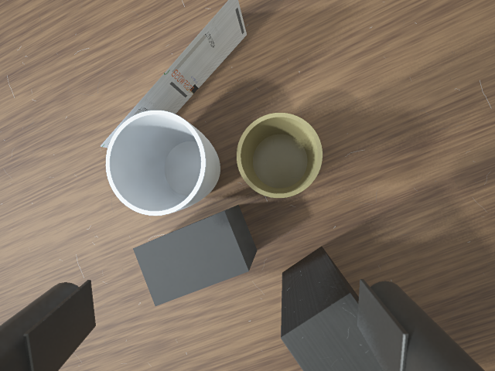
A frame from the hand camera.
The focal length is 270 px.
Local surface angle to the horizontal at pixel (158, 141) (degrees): 83
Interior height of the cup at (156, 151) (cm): 6
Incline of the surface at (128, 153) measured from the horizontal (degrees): 88
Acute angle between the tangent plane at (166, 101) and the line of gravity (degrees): 0
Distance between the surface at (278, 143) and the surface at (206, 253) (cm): 9
